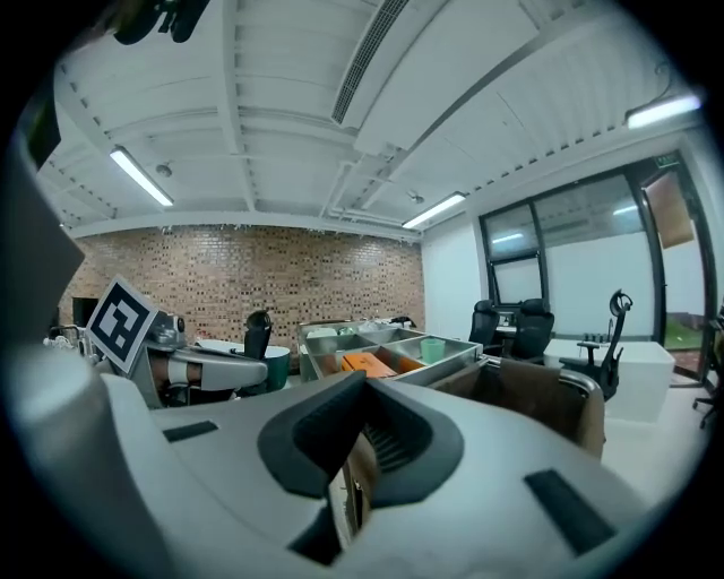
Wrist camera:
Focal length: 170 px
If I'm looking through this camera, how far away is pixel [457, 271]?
2.83m
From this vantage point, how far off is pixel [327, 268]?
2.87m
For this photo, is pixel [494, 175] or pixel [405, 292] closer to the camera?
pixel [494, 175]
